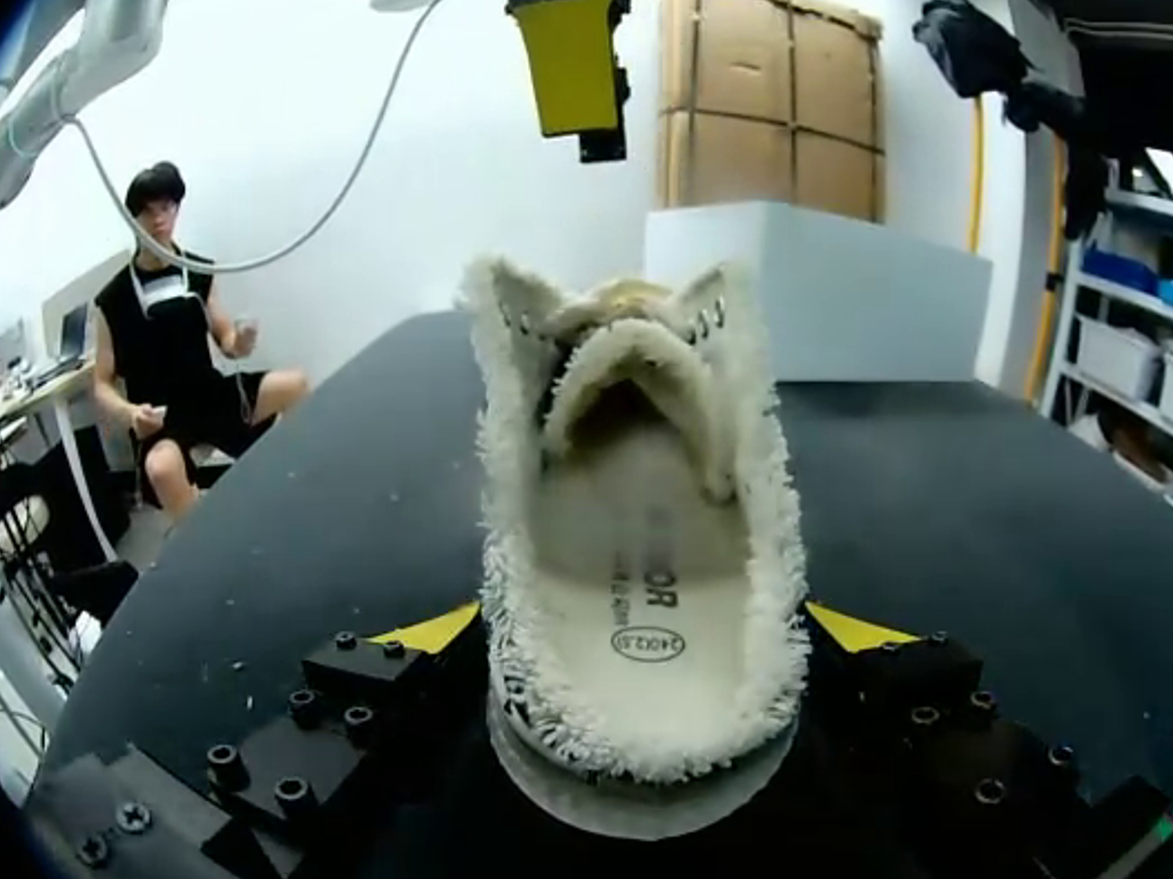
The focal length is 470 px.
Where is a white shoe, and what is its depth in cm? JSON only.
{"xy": [641, 592], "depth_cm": 11.9}
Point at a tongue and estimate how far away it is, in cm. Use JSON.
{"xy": [641, 353], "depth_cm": 13.1}
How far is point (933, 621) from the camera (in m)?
0.136
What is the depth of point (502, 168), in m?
1.238
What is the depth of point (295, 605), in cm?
12.6
